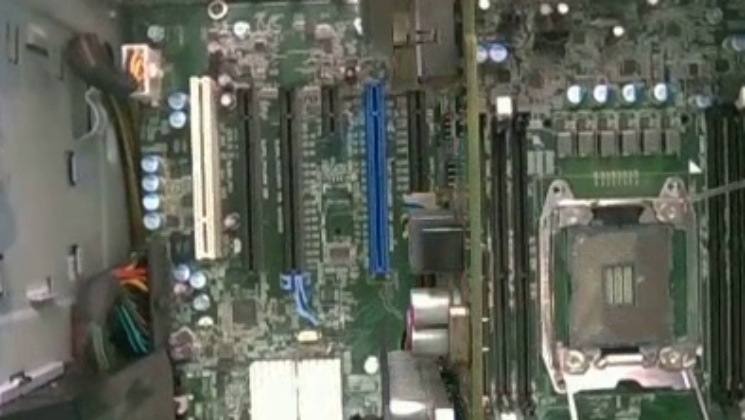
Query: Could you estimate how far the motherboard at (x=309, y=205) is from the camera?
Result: Around 0.362 meters
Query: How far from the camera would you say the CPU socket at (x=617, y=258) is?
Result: Around 0.358 meters
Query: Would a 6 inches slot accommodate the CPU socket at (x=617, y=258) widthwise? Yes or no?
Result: Yes
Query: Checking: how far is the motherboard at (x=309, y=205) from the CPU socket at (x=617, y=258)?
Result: Around 0.151 meters
